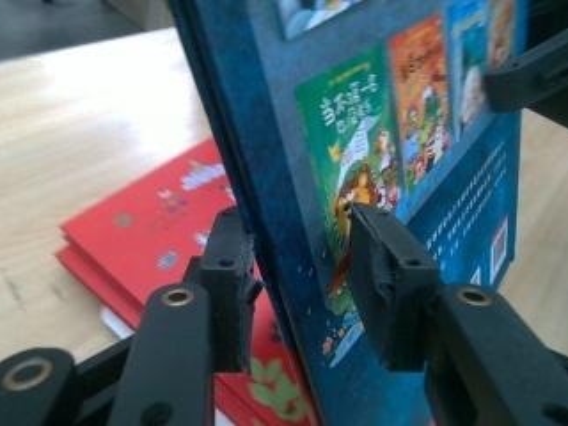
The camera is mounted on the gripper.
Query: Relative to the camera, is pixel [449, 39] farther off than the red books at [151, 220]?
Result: nope
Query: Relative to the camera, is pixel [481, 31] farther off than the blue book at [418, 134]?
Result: yep
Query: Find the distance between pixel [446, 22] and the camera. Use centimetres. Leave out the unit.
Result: 15.3
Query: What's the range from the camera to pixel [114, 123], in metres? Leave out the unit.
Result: 0.370
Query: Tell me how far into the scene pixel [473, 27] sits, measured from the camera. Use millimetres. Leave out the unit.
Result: 175
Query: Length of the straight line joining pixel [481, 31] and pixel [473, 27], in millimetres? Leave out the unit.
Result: 11
